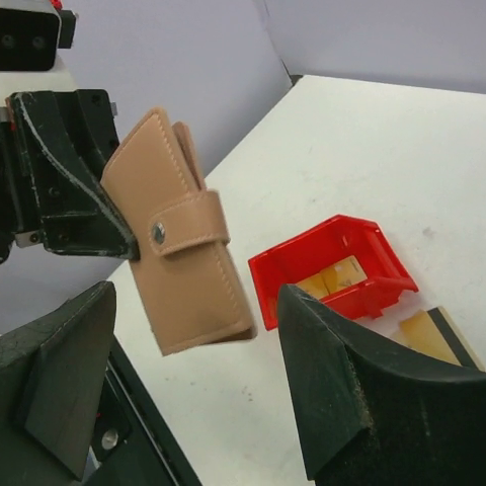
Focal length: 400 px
Operator: What distance separates the card holder @ <195, 303> from the camera?
[1] 68 millimeters [2] 319 millimeters [3] 190 millimeters [4] 114 millimeters
Robot: [3] 190 millimeters
